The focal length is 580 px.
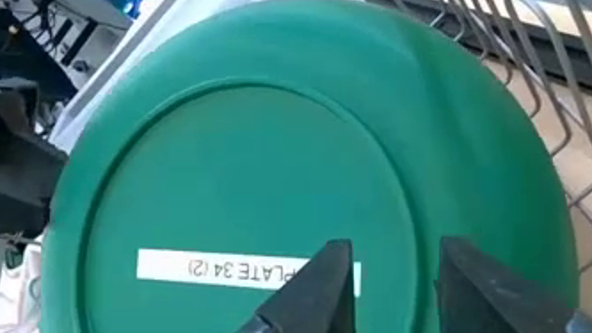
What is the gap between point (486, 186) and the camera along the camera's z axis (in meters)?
0.193

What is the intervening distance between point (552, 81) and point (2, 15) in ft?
8.148

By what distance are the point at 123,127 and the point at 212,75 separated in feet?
0.166

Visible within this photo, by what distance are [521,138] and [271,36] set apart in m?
0.112

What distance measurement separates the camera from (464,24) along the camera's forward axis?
15.29 inches

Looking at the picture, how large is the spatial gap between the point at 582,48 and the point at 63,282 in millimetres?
288

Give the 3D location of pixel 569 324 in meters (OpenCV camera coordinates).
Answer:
(0.034, 0.020, 0.068)

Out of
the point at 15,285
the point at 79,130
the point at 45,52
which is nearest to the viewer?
the point at 79,130

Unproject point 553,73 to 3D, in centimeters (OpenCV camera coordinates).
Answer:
(14.7, -5.3, 31.9)

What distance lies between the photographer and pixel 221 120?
0.255 m

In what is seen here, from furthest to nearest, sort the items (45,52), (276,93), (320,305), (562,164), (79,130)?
(45,52) → (79,130) → (562,164) → (276,93) → (320,305)

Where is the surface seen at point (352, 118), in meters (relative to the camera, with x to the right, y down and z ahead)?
(0.022, -0.018, 0.217)

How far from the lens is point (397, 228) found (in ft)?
0.654

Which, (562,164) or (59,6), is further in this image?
(59,6)

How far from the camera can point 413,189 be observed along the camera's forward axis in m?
0.200

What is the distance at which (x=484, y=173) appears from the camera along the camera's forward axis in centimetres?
19.5

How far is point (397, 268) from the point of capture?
0.640 feet

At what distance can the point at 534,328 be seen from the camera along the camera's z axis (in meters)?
0.068

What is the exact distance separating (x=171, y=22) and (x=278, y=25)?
126 millimetres

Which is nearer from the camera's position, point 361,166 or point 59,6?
point 361,166

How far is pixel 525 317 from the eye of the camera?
0.233 ft

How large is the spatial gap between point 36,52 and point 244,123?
8.279 ft
